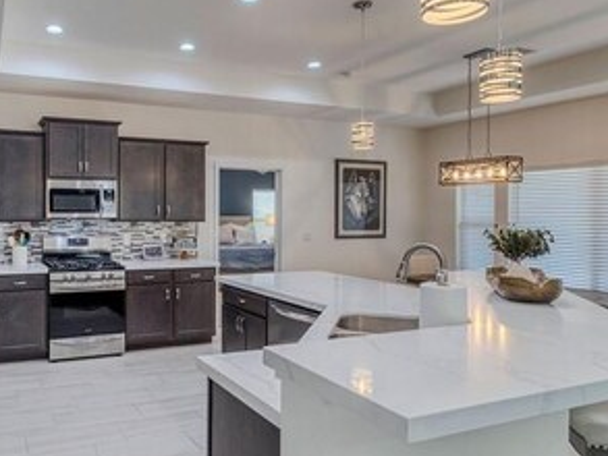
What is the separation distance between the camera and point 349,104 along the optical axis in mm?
6534

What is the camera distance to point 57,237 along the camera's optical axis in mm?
5348

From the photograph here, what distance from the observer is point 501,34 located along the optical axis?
4.91 meters

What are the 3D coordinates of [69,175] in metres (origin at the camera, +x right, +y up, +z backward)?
(-2.42, 0.54, -5.07)

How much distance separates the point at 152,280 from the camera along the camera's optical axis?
5412mm

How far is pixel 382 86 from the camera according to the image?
6834 mm

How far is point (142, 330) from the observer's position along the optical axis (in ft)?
17.6

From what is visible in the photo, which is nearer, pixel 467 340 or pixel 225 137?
pixel 467 340

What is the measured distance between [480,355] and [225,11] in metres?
3.44

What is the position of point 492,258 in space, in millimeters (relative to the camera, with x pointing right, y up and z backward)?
(2245, -373, -7543)

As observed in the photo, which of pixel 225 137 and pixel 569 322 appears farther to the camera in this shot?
pixel 225 137

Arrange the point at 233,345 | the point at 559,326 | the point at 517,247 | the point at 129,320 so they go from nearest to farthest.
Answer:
the point at 559,326, the point at 517,247, the point at 233,345, the point at 129,320

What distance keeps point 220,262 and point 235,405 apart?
4935 mm

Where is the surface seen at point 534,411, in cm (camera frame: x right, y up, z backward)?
(42, -35, -118)

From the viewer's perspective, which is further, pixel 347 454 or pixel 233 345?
pixel 233 345

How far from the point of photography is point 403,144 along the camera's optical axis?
8.25m

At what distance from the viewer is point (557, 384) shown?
122 cm

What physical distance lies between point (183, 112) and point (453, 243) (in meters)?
4.21

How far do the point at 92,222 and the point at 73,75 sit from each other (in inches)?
66.4

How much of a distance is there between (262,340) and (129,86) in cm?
288

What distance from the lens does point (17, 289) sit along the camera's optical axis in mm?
4585

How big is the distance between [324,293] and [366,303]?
1.33 feet

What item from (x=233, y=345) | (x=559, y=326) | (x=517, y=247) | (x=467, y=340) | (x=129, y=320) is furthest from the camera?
(x=129, y=320)
